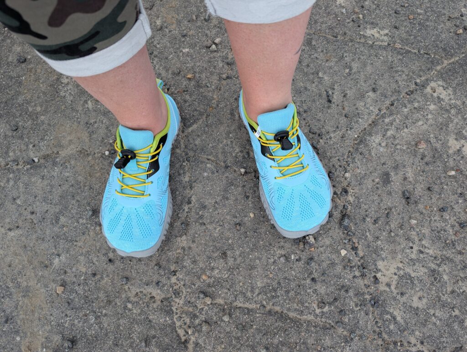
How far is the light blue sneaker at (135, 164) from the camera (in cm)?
46.2
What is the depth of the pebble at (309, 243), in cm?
46.1
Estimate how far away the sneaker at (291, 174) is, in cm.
46.9
